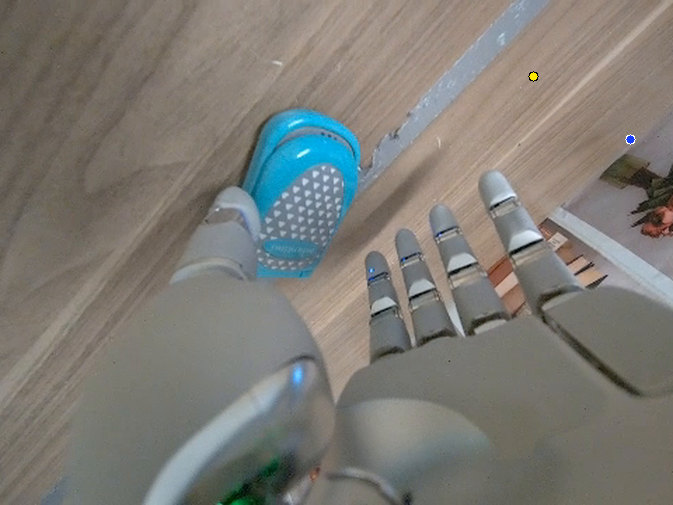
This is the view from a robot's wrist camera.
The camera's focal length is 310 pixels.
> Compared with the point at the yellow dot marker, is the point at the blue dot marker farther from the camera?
yes
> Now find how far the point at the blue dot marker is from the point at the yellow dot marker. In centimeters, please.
~23.8 cm
